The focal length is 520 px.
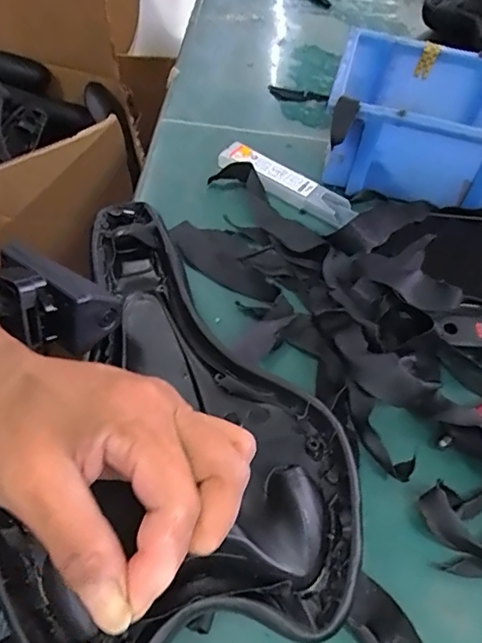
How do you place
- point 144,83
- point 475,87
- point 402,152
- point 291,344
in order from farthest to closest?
1. point 144,83
2. point 475,87
3. point 402,152
4. point 291,344

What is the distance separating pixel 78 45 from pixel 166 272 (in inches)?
26.85

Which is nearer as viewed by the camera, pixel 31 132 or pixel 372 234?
pixel 372 234

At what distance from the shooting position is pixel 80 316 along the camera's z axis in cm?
25.4

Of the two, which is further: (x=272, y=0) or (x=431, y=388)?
(x=272, y=0)

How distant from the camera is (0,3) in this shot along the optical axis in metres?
0.823

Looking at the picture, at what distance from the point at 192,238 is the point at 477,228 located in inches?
8.30

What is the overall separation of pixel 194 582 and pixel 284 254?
0.222 meters

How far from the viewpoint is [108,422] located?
0.607 ft

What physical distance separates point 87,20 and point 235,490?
0.814 meters

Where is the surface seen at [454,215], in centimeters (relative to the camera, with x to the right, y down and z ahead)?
(15.8, -7.8, 37.7)

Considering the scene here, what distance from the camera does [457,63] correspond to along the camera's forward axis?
1.353ft

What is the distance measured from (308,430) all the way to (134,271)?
5.66 inches

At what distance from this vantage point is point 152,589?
17.9 cm

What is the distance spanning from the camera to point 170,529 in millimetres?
178

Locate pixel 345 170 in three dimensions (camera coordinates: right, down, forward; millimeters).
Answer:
(81, -118, 399)

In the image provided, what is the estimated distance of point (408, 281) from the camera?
0.340 meters

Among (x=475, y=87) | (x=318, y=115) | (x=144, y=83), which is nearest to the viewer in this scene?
(x=475, y=87)

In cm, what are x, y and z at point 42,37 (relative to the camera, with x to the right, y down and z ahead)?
(-31.7, -45.4, 83.3)

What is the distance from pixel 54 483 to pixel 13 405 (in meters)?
0.032

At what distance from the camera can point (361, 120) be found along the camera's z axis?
0.358 metres

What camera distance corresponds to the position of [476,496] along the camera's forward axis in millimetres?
277

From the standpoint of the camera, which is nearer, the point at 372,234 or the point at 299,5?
the point at 372,234
